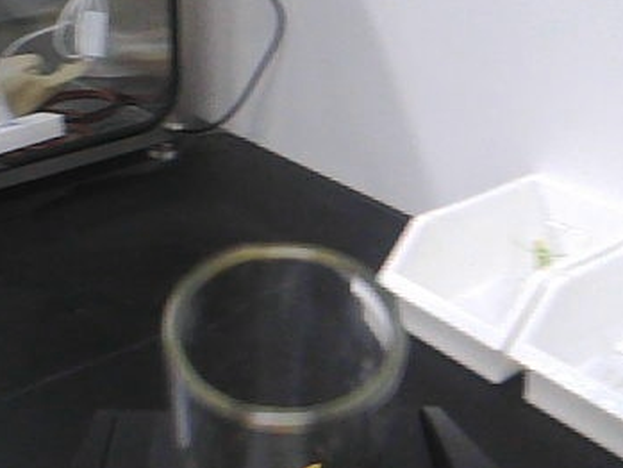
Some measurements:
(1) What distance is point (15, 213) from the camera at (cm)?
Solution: 110.5
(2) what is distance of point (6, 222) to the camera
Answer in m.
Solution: 1.084
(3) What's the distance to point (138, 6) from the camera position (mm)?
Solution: 1161
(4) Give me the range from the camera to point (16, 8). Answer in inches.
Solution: 43.1
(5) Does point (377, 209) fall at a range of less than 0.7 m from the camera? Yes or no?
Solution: No.
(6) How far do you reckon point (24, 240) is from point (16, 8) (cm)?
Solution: 29.9
